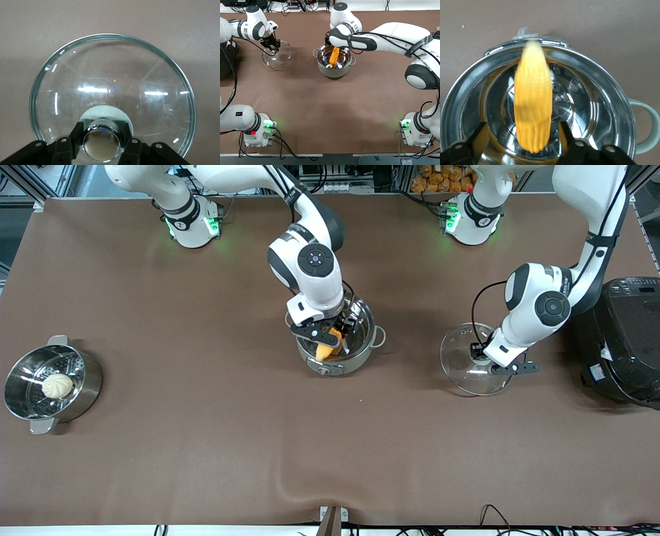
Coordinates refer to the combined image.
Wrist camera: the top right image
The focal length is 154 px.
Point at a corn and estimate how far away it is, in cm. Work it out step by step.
Pixel: (532, 101)
Endpoints: (514, 96), (552, 96)
Apparent size = 552 - 514 = 38 px
Real size: about 4.6 cm
Depth = focal length * real size / apparent size = 154 * 4.6 / 38 = 18.6 cm
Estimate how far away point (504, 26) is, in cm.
29.0
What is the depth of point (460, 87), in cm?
16.9
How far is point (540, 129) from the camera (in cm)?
18.9
